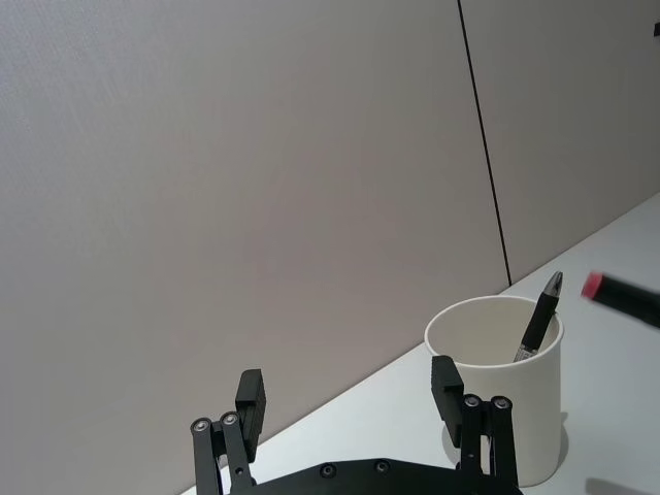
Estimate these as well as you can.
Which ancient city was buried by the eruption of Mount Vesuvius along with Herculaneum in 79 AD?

Pompeii was buried along with Herculaneum by that eruption.

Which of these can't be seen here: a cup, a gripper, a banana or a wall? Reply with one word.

Banana

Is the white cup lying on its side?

No, it's standing upright.

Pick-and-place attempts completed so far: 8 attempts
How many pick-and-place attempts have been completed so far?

8 attempts have been completed so far.

the spot at [98, 208] vs the dark pen at [538, 319], which is further away

the spot at [98, 208]

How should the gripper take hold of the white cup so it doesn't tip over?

Close the jaws gently and evenly around its sides, keeping it upright as it lifts.

